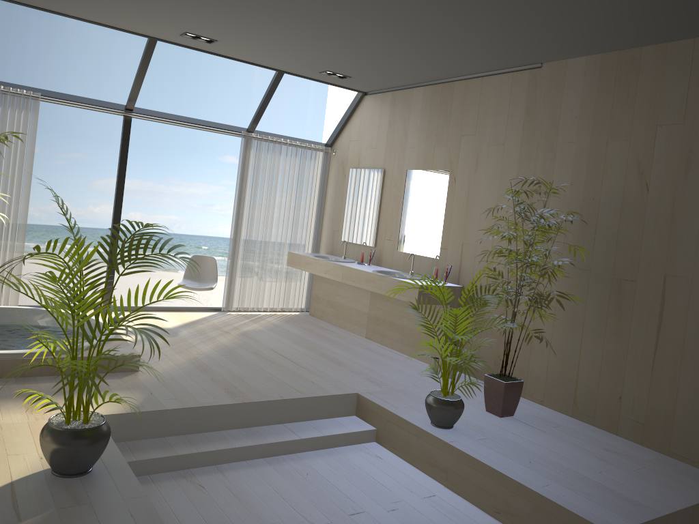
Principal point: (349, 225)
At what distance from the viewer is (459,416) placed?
391 cm

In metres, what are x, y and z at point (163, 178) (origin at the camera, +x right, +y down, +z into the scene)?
(-5.07, -1.29, 16.46)

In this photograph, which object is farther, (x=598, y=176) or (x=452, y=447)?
(x=598, y=176)

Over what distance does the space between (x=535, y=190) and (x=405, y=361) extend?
226 centimetres

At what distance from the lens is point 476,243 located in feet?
18.0

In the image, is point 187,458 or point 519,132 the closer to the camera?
point 187,458

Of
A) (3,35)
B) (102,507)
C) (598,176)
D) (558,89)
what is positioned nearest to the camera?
(102,507)

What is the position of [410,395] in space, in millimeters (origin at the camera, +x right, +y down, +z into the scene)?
(466, 1293, 4604)

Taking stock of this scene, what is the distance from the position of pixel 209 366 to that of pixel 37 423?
1.58 metres

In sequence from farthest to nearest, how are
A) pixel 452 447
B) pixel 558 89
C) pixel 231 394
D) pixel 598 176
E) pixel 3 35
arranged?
pixel 3 35
pixel 558 89
pixel 598 176
pixel 231 394
pixel 452 447

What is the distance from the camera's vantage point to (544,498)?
3.11 m

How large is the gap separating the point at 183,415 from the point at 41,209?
13.3m

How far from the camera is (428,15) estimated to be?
420 cm

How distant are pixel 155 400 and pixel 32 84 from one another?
13.6 metres

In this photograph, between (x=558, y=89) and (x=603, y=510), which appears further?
(x=558, y=89)

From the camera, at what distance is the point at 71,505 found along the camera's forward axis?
248cm

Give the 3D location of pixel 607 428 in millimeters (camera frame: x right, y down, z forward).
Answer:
(1836, 1443, 4293)

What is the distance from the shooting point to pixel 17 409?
342cm

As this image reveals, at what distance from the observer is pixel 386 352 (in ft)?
19.5

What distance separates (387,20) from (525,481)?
10.4 feet

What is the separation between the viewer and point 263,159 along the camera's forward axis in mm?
7078

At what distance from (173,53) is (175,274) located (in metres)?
6.03

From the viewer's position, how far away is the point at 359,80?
21.4 feet
